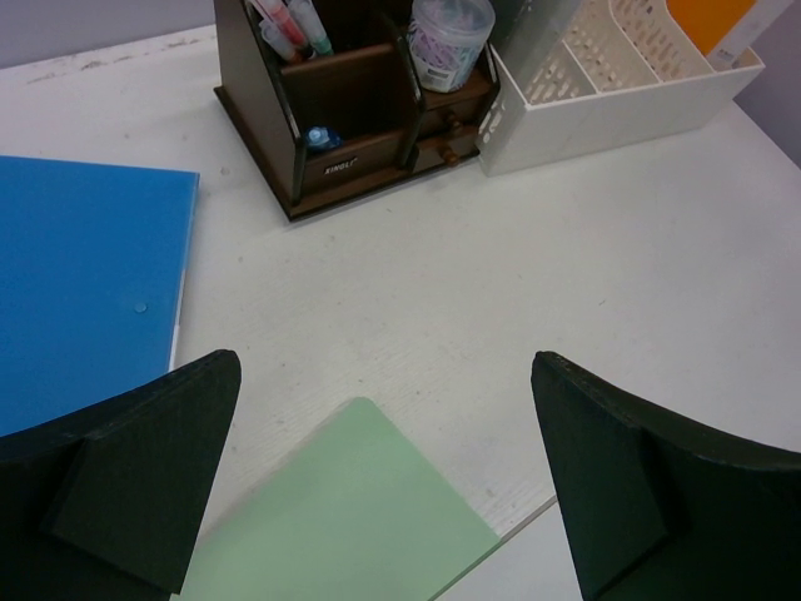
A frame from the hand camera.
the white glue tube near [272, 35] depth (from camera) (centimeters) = 30.1
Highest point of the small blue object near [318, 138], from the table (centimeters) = 8.7
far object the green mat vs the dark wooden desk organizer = dark wooden desk organizer
